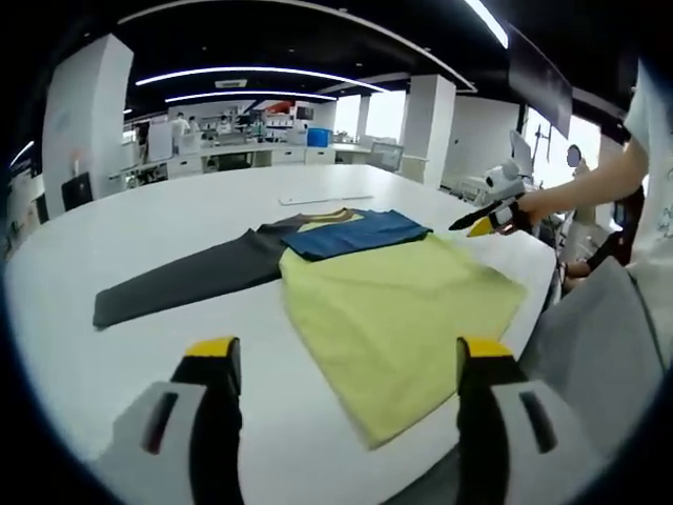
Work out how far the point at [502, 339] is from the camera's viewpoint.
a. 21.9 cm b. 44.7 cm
a
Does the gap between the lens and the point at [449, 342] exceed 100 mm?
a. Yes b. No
a
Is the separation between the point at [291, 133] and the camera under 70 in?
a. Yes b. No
b
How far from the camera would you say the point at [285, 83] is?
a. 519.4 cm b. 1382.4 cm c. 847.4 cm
a
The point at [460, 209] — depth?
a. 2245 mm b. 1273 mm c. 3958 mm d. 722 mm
d
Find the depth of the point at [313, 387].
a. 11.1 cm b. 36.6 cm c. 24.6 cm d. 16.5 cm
d
